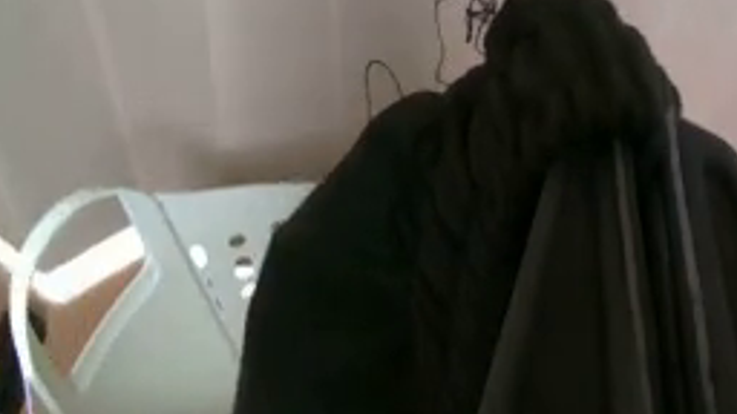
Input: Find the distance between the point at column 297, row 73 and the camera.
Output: 90.5 cm.
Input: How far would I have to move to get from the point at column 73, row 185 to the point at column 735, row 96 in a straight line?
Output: 67.3 cm.
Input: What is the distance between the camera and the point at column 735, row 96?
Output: 86.9 cm.
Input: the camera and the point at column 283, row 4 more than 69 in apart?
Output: No.
